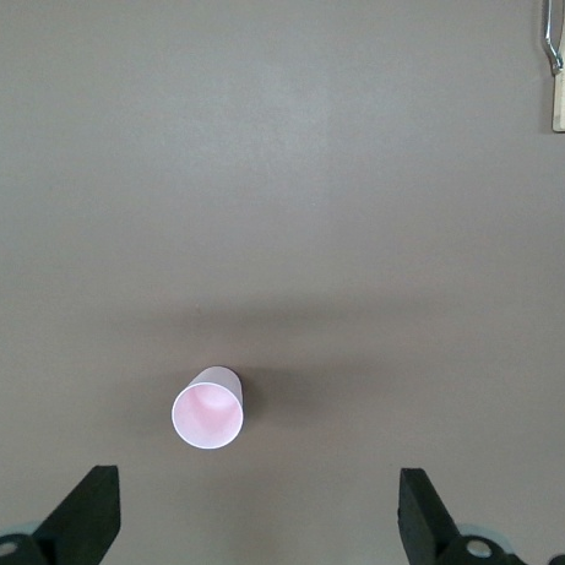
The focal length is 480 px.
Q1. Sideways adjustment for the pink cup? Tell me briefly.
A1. Approximately 9.0 centimeters to the left.

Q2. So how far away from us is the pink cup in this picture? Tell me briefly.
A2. Somewhere near 56.1 centimeters.

